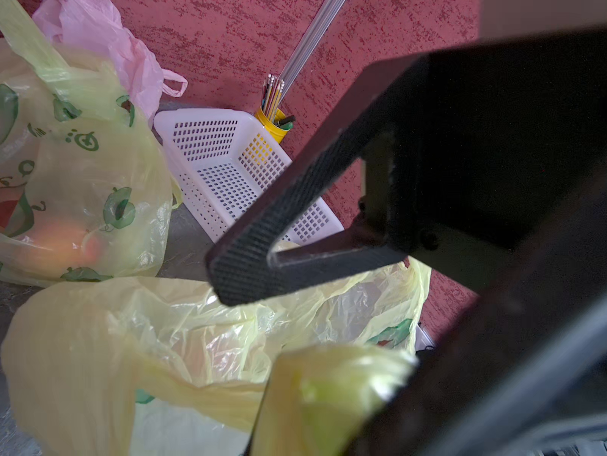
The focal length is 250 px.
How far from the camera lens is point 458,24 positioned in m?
0.589

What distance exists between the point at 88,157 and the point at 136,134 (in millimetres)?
49

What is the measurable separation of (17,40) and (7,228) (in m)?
0.145

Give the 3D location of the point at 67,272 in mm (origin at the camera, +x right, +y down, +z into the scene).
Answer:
(-241, 42, 245)

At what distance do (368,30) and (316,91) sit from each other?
0.632ft

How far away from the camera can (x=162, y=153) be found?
0.955ft

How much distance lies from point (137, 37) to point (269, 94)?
268 millimetres

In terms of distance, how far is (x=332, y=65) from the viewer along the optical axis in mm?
746

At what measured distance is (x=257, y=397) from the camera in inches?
4.57

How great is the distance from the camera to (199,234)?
0.442 metres

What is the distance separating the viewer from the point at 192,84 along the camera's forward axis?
23.88 inches

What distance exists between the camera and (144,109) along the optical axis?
0.327 meters

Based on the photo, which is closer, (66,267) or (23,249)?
(23,249)

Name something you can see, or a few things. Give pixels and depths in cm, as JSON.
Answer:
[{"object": "round orange-pink fruit", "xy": [60, 244], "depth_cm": 23.5}]

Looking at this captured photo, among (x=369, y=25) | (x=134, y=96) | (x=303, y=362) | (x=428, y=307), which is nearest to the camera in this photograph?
(x=303, y=362)

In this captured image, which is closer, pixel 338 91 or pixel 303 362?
pixel 303 362

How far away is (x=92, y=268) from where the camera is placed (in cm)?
25.6

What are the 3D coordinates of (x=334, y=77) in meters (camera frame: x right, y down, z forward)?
(0.087, -0.411, 0.750)
